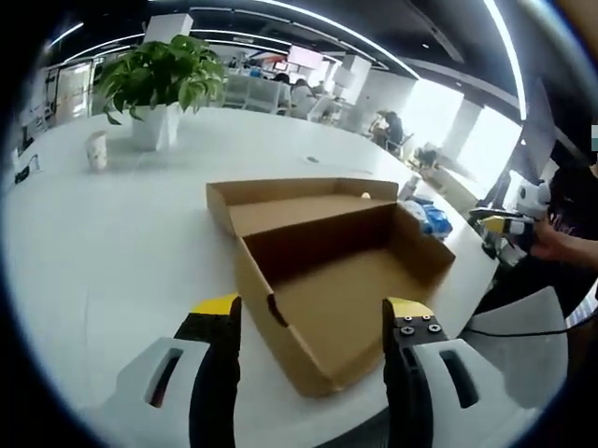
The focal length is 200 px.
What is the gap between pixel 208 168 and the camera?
395mm

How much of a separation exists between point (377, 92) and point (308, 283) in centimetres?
646.5

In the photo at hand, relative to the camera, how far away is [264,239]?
199 millimetres

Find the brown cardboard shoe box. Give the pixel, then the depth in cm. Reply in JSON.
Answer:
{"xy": [327, 289], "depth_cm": 25.5}

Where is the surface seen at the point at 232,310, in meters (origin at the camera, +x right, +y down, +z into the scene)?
(-0.039, 0.048, 0.089)

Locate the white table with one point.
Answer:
(121, 243)

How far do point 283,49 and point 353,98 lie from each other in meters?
2.77

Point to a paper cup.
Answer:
[96, 149]

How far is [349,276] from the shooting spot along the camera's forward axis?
284 mm

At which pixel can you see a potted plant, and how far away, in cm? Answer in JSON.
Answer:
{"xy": [163, 79], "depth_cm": 25.9}

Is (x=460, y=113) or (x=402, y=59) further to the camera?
(x=402, y=59)

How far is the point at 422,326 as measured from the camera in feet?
0.23

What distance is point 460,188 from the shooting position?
73.91 inches

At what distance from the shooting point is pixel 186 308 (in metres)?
0.17

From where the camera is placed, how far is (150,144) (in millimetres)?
365

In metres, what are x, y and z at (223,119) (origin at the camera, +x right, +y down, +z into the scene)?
(-0.352, -0.412, 0.707)

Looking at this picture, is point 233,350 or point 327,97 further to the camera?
point 327,97

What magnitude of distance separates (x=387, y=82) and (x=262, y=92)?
15.286 ft

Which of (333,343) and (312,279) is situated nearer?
(333,343)

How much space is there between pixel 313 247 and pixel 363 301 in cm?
10.5

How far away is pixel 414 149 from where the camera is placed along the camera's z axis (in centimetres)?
406.7
